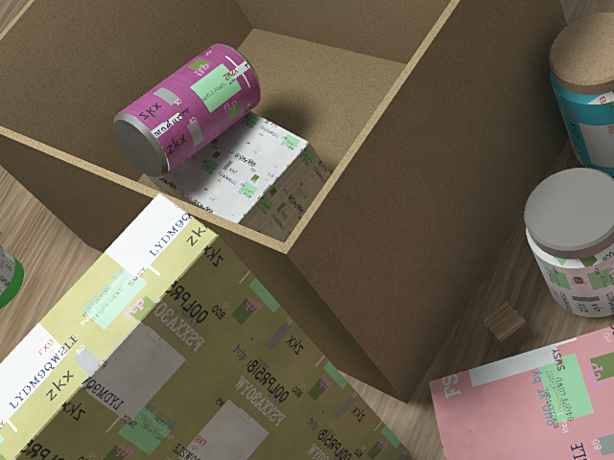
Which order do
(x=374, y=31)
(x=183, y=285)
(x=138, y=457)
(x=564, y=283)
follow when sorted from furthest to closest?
(x=374, y=31) → (x=564, y=283) → (x=138, y=457) → (x=183, y=285)

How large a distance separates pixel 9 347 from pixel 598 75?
0.600m

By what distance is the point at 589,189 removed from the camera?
0.668 meters

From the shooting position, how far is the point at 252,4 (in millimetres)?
1017

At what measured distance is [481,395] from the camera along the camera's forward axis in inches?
27.48

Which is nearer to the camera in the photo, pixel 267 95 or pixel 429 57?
pixel 429 57

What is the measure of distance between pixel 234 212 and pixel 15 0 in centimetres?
64.0

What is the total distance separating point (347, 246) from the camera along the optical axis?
24.63 inches

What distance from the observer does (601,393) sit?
2.176 feet

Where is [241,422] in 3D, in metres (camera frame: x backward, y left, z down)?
(-0.574, 0.038, 0.112)

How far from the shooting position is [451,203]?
706 mm

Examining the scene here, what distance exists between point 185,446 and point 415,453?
229mm

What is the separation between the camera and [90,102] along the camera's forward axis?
931 mm

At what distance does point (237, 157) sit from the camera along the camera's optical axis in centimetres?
87.0

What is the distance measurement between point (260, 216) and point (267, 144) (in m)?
0.067

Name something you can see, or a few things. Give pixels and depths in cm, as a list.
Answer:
- box [251, 177]: 84.9 cm

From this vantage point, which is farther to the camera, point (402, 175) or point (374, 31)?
point (374, 31)

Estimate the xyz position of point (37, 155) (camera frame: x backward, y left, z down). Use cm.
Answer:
(-75.4, 20.6, -5.7)
